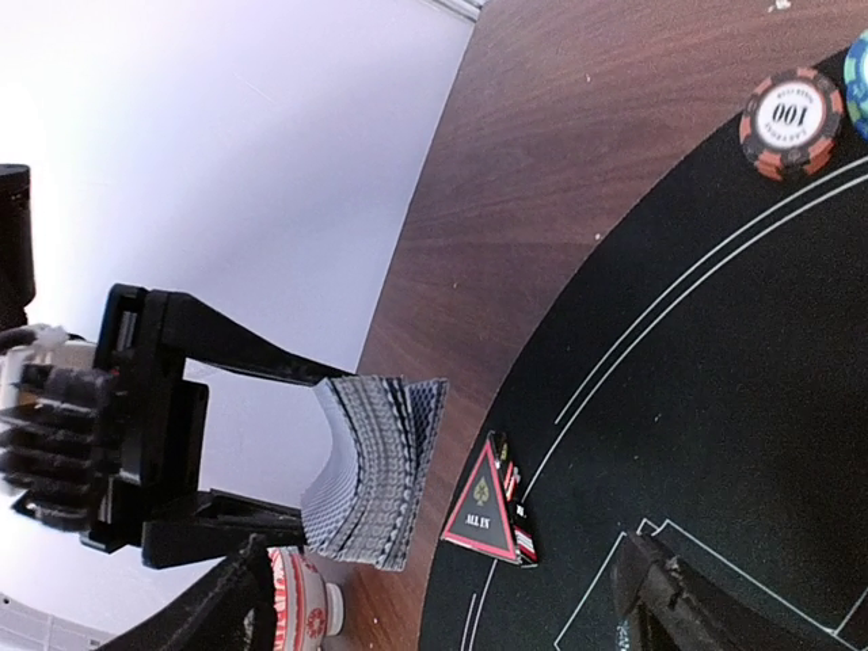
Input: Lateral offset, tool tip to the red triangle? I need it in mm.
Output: 22 mm right.
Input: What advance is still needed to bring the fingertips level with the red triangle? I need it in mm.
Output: 73 mm.
